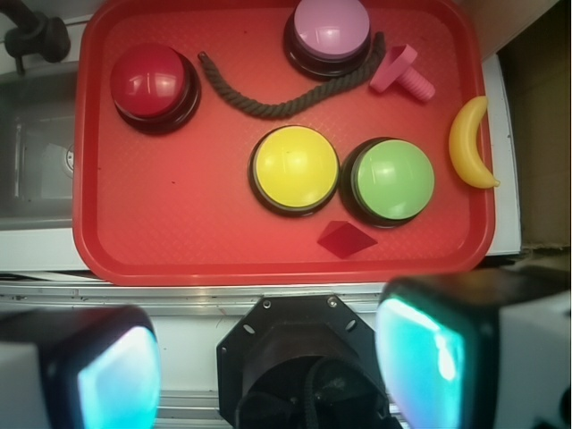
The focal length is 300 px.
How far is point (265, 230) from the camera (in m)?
0.29
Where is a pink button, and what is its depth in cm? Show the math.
Pixel: (331, 30)
Endpoints: (293, 30), (369, 30)
Size in the image = 369 - 293 = 76 px
Real size ~ 7.0 cm
Distance from the camera = focal length * real size / size in the image = 300 * 7.0 / 76 = 27.6 cm
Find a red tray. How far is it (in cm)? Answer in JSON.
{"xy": [126, 242], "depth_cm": 29.2}
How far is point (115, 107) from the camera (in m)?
0.29
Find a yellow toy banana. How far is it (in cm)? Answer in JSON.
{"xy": [471, 144], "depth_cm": 26.5}
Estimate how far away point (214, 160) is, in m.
0.29
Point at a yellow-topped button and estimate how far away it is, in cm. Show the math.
Pixel: (295, 169)
Endpoints: (266, 137), (325, 197)
Size in the image = sqrt((325 - 266)**2 + (197 - 137)**2) = 84 px
Real size ~ 7.6 cm
Distance from the camera = focal length * real size / size in the image = 300 * 7.6 / 84 = 27.1 cm
